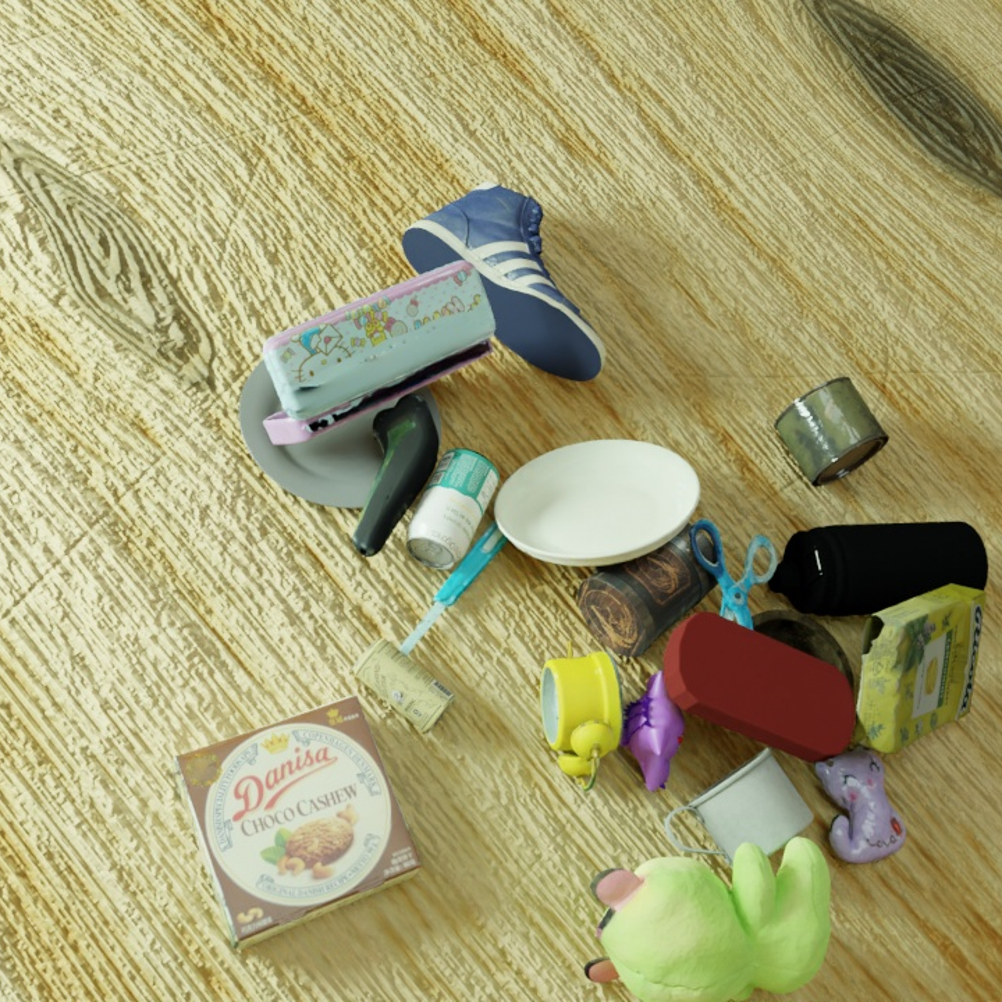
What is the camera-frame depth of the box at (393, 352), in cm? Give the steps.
Edge pixels: (264, 421), (495, 324)
Actual size across the line of sight ≈ 21.7 cm
Size in the image = √((495 − 264)² + (421 − 324)²) = 251 px
Focal length ≈ 1280 px
Depth = focal length × actual size ÷ size in the image = 1280 × 21.7 ÷ 251 = 110.7 cm
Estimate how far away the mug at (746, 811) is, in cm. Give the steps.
Edge pixels: (675, 848), (787, 775)
Actual size across the line of sight ≈ 11.0 cm
Size in the image = √((787 − 675)² + (848 − 775)²) = 134 px
Depth = focal length × actual size ÷ size in the image = 1280 × 11.0 ÷ 134 = 105.1 cm
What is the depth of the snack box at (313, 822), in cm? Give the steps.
Edge pixels: (204, 855), (393, 791)
Actual size across the line of sight ≈ 15.0 cm
Size in the image = √((393 − 204)² + (855 − 791)²) = 200 px
Depth = focal length × actual size ÷ size in the image = 1280 × 15.0 ÷ 200 = 96.0 cm
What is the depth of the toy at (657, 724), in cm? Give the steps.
Edge pixels: (659, 672), (650, 791)
Actual size across the line of sight ≈ 10.0 cm
Size in the image = √((659 − 650)² + (791 − 672)²) = 119 px
Depth = focal length × actual size ÷ size in the image = 1280 × 10.0 ÷ 119 = 107.6 cm
